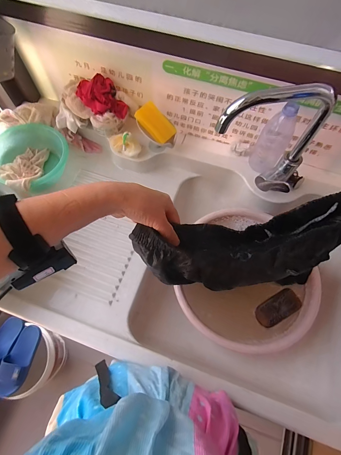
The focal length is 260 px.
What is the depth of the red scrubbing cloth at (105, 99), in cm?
67.0
